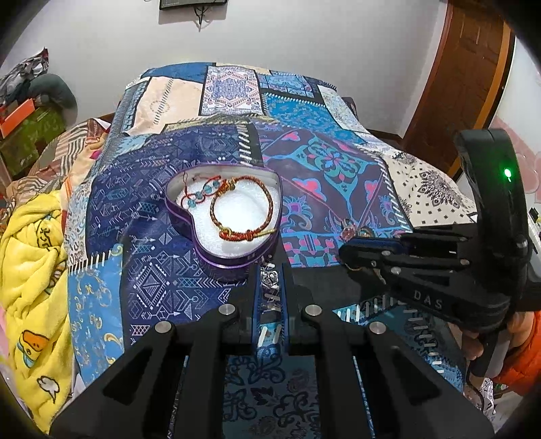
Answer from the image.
In this image, the depth of the surface at (281, 59) is roughly 110.2 cm.
The surface at (333, 293) and the surface at (281, 59) sit about 147.0 cm from each other.
The distance between the lens and the surface at (342, 263) is 17.8 cm.
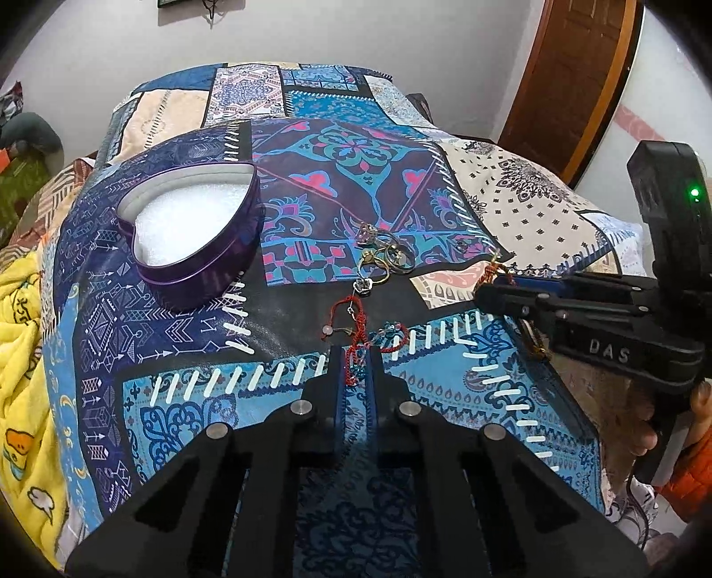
In this image, the depth of the surface at (430, 256) is roughly 18.7 cm.
The surface at (139, 154) and the surface at (560, 122) sit about 205.5 cm from each other.
The distance between the lens and the surface at (507, 459) is 5.2 cm.
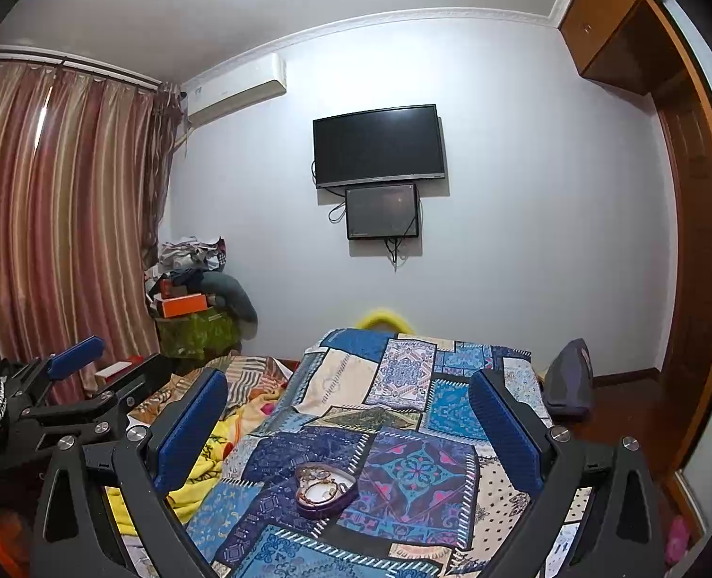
In this image, the depth of the surface at (259, 248) is roughly 183.7 cm.
The surface at (259, 248) and the surface at (455, 67) sit about 171.9 cm from each other.
The distance between the lens and the surface at (185, 184) is 193.9 cm.
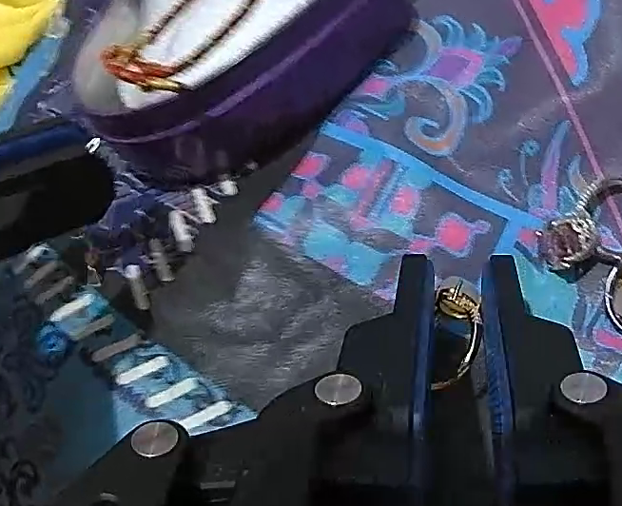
In this image, the depth of the surface at (515, 473) is roughly 6.9 cm.
The surface at (601, 439) and the surface at (306, 476) sit about 3.8 cm from each other.
The distance between the lens and the surface at (264, 22) is 14.1 cm.
